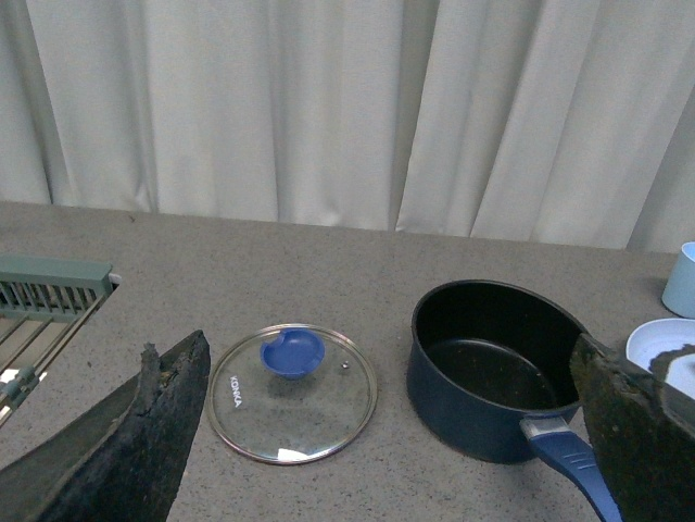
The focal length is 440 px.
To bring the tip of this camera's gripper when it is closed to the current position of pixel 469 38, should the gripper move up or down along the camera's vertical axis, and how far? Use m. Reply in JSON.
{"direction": "up", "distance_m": 0.314}

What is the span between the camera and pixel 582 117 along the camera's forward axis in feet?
2.020

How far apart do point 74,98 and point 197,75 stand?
0.190 m

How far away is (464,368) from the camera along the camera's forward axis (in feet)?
1.549

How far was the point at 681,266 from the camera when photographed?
1.880 feet

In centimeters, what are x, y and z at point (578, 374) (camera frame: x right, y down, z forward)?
(5.2, 2.4, 9.6)

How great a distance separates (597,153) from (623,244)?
184 mm

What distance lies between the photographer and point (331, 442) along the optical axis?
0.390 meters

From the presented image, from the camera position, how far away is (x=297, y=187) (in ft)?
2.319

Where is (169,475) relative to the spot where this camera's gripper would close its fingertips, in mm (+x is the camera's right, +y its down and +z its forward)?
(-44, 21, -20)

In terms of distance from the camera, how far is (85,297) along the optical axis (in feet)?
1.961

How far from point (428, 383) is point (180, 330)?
0.296 m

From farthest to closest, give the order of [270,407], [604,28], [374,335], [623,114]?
[623,114]
[604,28]
[374,335]
[270,407]

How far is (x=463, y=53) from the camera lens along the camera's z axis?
563 millimetres

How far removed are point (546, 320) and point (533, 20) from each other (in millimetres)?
389

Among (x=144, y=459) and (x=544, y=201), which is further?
(x=544, y=201)

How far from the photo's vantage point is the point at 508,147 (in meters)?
0.624

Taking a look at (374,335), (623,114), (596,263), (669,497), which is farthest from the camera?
(596,263)

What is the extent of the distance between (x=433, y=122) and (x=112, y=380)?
511 millimetres

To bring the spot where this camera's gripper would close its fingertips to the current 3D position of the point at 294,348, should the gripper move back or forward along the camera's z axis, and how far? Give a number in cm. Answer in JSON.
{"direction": "forward", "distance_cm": 32.0}

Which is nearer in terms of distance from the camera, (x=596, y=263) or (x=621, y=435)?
(x=621, y=435)

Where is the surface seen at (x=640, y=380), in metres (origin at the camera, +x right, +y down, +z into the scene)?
(0.054, 0.021, 0.080)

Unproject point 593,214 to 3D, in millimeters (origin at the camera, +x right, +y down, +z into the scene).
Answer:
(394, -85, 688)

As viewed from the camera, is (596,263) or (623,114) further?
(596,263)

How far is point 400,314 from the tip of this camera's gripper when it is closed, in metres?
0.453

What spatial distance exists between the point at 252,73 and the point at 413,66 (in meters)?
0.223

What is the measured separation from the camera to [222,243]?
667mm
